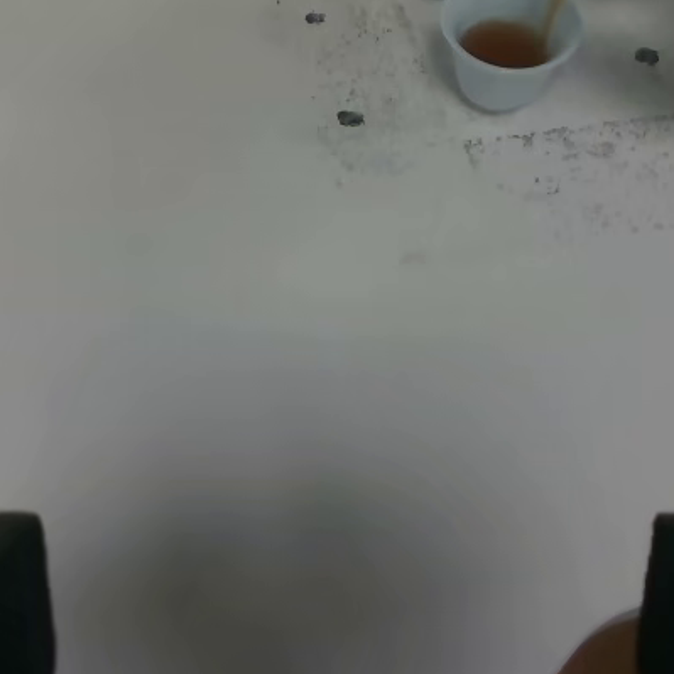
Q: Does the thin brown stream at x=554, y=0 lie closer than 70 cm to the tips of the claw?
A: Yes.
